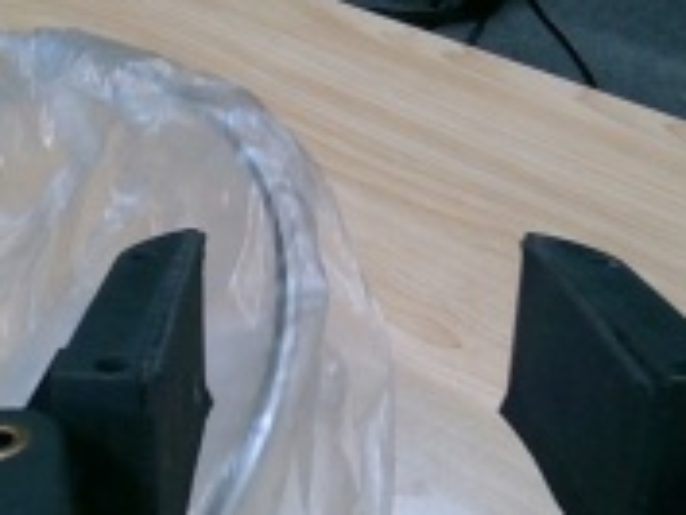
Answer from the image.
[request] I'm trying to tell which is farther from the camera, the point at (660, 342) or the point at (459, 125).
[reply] the point at (459, 125)
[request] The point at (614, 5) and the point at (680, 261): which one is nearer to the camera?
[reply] the point at (680, 261)
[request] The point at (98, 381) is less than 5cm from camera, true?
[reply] no
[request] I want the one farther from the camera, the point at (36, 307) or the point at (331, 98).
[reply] the point at (331, 98)
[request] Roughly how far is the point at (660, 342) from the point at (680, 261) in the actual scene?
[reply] 28.9cm
